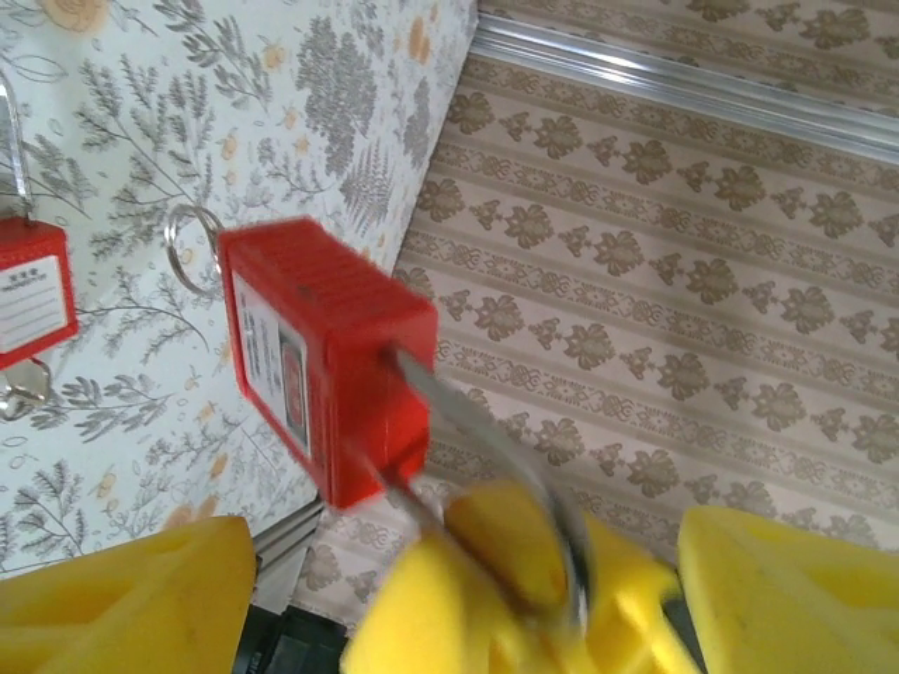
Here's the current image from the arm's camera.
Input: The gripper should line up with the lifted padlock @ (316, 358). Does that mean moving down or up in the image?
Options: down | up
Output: up
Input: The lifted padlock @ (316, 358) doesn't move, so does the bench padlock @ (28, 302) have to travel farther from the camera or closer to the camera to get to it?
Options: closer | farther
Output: closer
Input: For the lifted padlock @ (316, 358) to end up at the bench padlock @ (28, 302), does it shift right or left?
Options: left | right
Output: left
